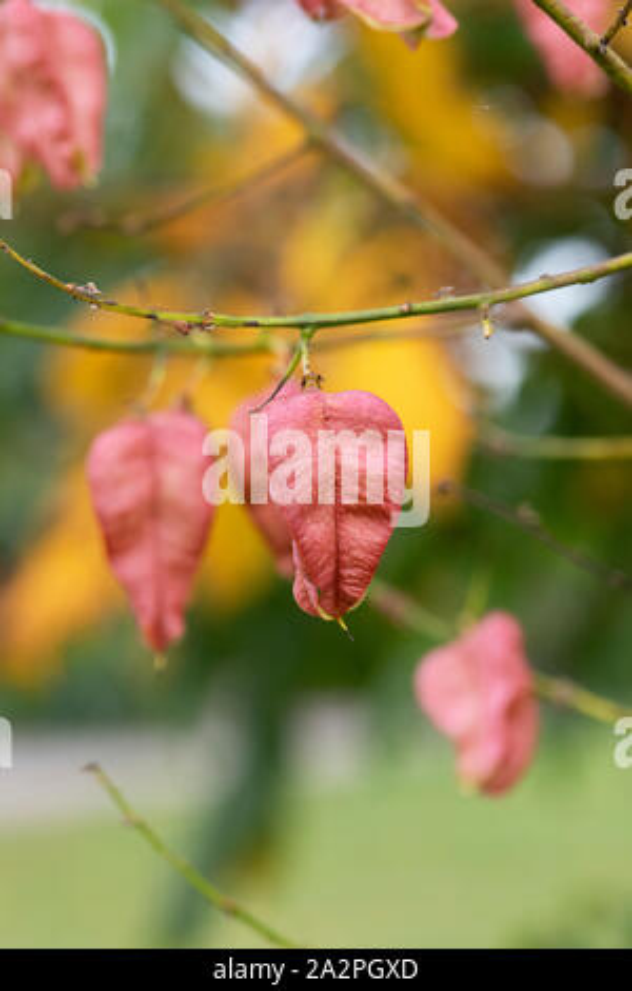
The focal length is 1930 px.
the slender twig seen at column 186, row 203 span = 2 inches
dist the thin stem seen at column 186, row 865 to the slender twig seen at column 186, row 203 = 6 inches
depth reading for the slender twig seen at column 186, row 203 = 17 inches
